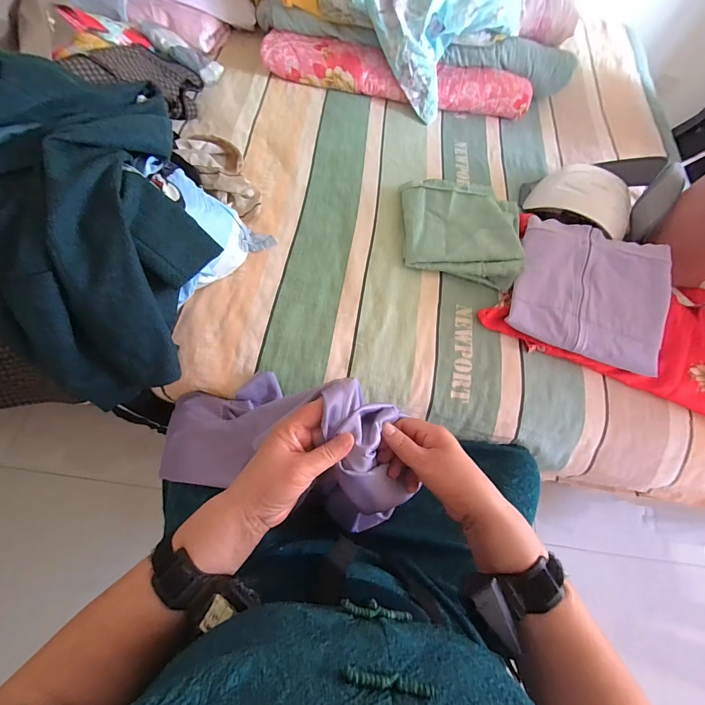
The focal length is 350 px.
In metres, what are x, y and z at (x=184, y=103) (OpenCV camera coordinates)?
(-0.415, -0.613, 0.853)

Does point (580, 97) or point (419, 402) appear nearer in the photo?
point (419, 402)

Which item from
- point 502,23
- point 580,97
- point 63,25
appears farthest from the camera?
point 580,97

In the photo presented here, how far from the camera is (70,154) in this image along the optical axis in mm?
519

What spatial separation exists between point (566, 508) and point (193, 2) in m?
1.86

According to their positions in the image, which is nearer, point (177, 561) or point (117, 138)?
point (177, 561)

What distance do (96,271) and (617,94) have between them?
4.734 ft

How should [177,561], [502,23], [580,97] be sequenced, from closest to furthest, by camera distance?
[177,561] → [502,23] → [580,97]

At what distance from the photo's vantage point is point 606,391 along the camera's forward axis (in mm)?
680

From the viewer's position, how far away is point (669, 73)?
134.6 centimetres

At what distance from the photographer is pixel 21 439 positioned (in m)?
1.06

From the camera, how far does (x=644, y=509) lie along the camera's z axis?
3.131 ft

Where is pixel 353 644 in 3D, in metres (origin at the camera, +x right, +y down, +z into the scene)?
(0.001, 0.201, 0.239)

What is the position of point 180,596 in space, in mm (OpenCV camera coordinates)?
(-145, 205, 292)

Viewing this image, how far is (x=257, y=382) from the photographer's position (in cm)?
63.7

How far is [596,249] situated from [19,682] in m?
1.02

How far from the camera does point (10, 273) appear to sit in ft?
1.74

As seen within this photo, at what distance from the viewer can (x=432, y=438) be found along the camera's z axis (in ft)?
1.22

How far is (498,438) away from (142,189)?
0.76 m

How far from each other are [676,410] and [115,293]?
1.03m

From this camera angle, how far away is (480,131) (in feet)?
3.13

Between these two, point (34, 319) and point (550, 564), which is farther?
point (34, 319)

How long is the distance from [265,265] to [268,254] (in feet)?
0.11
